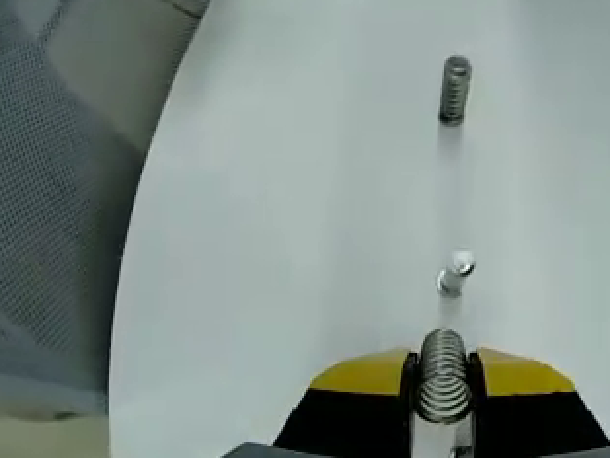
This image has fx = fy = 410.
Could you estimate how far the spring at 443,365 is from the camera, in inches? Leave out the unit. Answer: 4.4
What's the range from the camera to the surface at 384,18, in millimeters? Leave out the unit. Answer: 289
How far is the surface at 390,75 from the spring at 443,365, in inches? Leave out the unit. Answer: 8.6
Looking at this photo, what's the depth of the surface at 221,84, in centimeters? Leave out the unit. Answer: 30.6
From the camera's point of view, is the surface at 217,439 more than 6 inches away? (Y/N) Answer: Y
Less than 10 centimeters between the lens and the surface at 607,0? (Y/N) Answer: N
